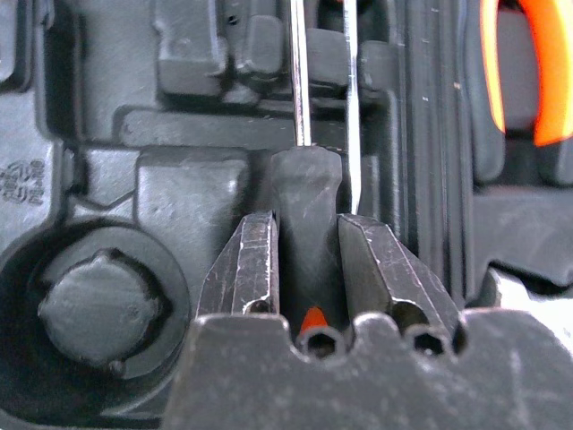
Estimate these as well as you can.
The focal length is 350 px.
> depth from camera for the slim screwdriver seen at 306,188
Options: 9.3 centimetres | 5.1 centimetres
9.3 centimetres
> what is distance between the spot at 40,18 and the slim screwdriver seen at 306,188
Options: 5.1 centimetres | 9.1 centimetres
9.1 centimetres
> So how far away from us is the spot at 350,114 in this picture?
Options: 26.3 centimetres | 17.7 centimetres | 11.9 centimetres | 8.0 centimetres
11.9 centimetres
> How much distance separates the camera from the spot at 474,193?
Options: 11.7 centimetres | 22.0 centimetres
11.7 centimetres
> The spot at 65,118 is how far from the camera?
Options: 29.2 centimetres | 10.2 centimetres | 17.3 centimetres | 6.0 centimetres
10.2 centimetres
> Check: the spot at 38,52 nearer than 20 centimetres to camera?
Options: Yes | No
Yes
